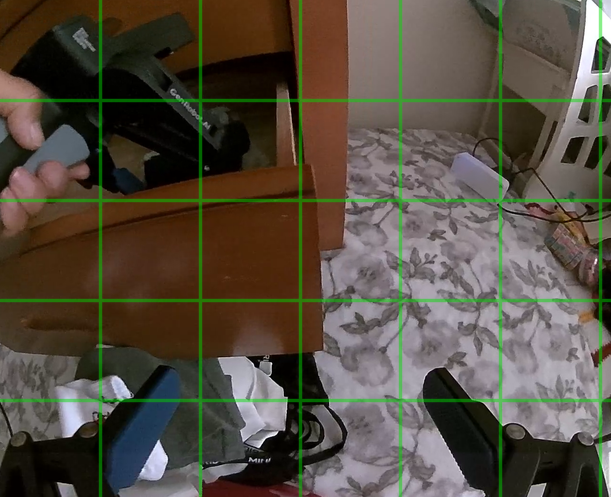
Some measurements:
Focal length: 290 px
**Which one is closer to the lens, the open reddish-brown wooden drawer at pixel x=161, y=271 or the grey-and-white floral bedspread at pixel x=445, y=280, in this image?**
the open reddish-brown wooden drawer

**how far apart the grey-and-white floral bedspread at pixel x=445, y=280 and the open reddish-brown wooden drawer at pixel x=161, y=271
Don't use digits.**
thirty-five centimetres

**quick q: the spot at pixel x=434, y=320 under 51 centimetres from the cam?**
yes

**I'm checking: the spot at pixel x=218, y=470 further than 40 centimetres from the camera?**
no

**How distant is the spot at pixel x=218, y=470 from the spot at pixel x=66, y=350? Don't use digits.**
eighteen centimetres

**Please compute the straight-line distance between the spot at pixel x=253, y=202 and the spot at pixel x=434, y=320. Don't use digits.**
thirty-one centimetres

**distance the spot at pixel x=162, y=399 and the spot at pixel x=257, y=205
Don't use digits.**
eight centimetres

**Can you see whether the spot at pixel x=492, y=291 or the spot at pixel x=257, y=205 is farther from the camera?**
the spot at pixel x=492, y=291

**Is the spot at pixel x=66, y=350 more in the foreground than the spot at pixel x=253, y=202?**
no

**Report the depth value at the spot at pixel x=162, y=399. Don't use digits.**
eight centimetres

